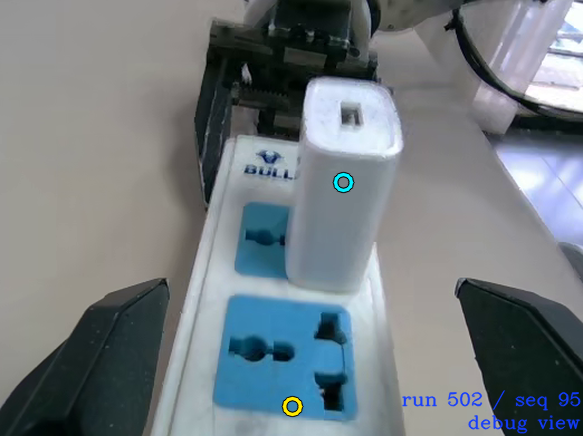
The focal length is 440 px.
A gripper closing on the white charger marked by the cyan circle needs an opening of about 2.2cm.
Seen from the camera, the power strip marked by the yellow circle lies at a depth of 10.1cm.
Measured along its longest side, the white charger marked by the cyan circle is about 5.7cm.
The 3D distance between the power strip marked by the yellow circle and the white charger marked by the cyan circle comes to 5.2cm.
